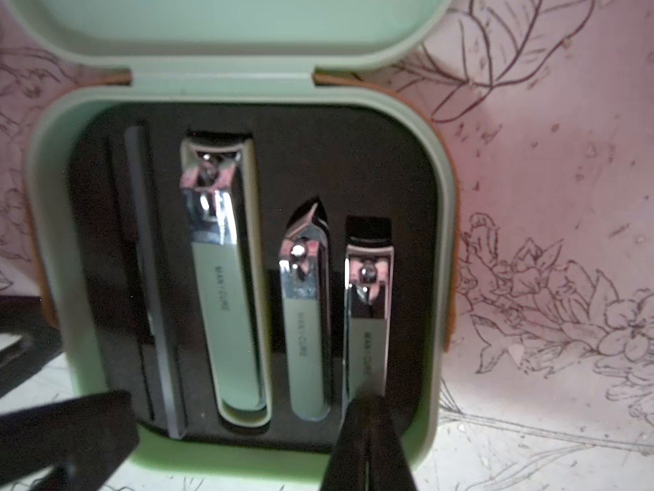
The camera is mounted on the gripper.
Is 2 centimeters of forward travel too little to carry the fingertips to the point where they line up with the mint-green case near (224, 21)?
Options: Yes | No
Yes
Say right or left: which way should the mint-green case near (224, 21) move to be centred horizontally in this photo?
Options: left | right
right
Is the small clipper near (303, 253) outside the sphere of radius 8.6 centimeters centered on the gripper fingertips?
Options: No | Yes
No
